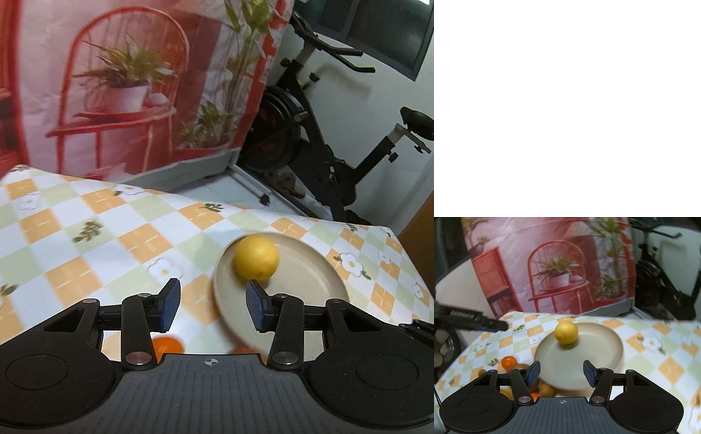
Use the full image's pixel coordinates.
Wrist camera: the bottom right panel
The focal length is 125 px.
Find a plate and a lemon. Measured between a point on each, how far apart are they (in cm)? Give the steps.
Plate: pixel (609, 343), depth ≈ 27.5 cm
Lemon: pixel (566, 332), depth ≈ 29.0 cm
Gap in the image plane ≈ 10.3 cm
Depth gap = 29.0 - 27.5 = 1.5 cm
Distance = √(gap in the image plane² + depth gap²) = √(10.3² + 1.5²) = 10.4 cm
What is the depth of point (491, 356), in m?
0.357
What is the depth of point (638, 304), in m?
1.132
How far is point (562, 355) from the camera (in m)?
0.291
